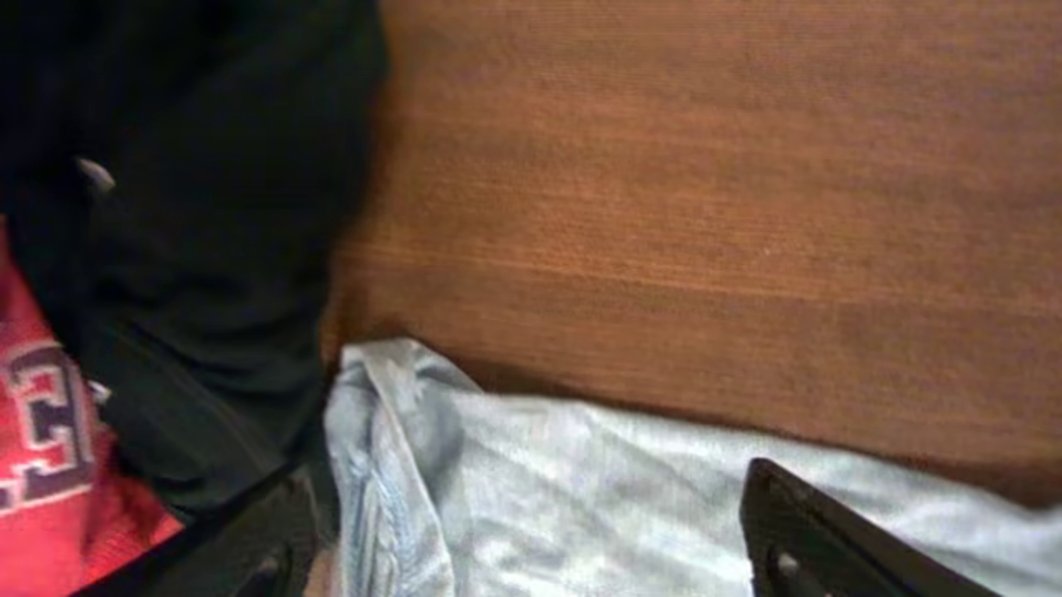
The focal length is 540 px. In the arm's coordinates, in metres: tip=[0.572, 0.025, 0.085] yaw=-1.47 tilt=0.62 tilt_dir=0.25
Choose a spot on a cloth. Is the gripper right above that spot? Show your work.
Cloth: pixel (518, 495)
Going straight down, the gripper lands at: (554, 440)
Error right in the image ≈ -0.012 m
Error up in the image ≈ -0.018 m
Image right, in the arm's axes = (cos(yaw), sin(yaw)) = (cos(-1.47), sin(-1.47)) = (0.101, -0.995)
Image up, in the arm's axes = (-sin(yaw), cos(yaw)) = (0.995, 0.101)
Move = error right · image right + error up · image up = -0.012 · (0.101, -0.995) + (-0.018) · (0.995, 0.101) = (-0.019, 0.010) m
New position = tip + move = (0.572, 0.025) + (-0.019, 0.010) = (0.553, 0.035) m
Length of the move = √((-0.019)² + 0.010²) = 0.021 m
Lined up (within 0.02 m)? 0.021 ≥ 0.02, so no
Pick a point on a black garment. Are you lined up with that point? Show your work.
Black garment: pixel (211, 93)
Going straight down, the gripper lands at: (554, 440)
Error right in the image ≈ -0.105 m
Error up in the image ≈ 0.106 m
Image right, in the arm's axes = (cos(yaw), sin(yaw)) = (cos(-1.47), sin(-1.47)) = (0.101, -0.995)
Image up, in the arm's axes = (-sin(yaw), cos(yaw)) = (0.995, 0.101)
Move = error right · image right + error up · image up = -0.105 · (0.101, -0.995) + 0.106 · (0.995, 0.101) = (0.095, 0.115) m
New position = tip + move = (0.572, 0.025) + (0.095, 0.115) = (0.667, 0.140) m
Length of the move = √(0.095² + 0.115²) = 0.149 m
Lined up (within 0.02 m)? 0.149 ≥ 0.02, so no
